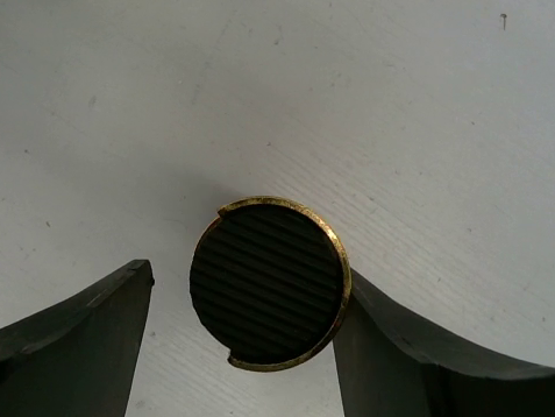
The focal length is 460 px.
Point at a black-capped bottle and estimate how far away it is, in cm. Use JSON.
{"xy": [269, 282], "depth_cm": 12.6}
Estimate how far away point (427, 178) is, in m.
0.281
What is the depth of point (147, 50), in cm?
28.3
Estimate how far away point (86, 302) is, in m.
0.104
